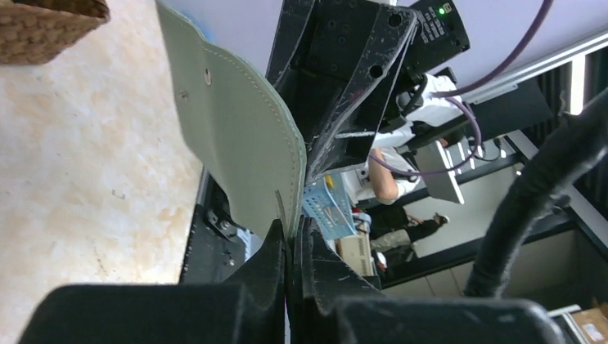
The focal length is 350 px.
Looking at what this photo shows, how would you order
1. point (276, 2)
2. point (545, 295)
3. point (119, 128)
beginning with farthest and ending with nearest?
point (545, 295), point (276, 2), point (119, 128)

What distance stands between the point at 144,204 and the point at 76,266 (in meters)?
0.112

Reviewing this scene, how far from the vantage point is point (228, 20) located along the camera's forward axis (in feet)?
2.279

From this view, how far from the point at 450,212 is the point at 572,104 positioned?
1.681 metres

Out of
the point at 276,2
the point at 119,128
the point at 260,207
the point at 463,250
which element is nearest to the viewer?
the point at 260,207

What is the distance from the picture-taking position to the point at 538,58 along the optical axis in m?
0.805

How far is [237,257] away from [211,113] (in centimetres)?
37.8

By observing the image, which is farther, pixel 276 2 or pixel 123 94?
pixel 276 2

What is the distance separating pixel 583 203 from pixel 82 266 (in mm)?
4905

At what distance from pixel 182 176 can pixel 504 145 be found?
477.4cm

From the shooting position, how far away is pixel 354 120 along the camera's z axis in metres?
0.234

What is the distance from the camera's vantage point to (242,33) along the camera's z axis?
0.715m

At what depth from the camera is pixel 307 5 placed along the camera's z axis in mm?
220

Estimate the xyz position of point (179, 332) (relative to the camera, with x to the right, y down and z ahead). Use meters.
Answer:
(-0.011, 0.015, 0.031)

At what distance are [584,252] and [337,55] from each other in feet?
15.457

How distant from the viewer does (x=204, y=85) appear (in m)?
0.161

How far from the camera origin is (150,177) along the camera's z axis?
16.03 inches

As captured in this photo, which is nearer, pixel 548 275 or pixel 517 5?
pixel 517 5

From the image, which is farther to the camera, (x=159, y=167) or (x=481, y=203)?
(x=481, y=203)

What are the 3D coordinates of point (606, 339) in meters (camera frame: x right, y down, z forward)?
(2.434, 1.351, 2.843)

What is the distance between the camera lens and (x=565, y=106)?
367.4 cm

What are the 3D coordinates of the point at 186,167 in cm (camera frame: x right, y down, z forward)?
(-16.4, -0.6, 49.0)

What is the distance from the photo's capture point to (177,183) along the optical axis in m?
0.452
